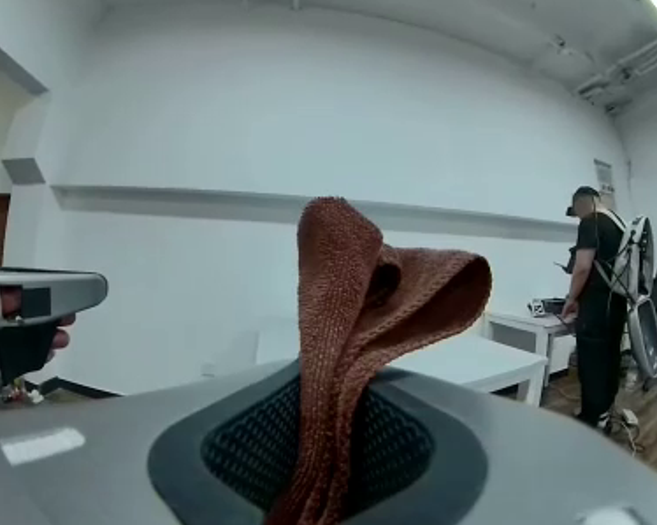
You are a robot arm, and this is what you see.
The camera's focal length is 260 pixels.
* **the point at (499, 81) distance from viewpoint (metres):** 1.74
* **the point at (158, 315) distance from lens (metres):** 1.47
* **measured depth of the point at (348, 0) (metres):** 1.45
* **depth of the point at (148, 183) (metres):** 1.34
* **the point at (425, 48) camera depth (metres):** 1.63
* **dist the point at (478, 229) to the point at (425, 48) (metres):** 1.50
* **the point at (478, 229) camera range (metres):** 1.82
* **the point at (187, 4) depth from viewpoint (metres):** 1.34
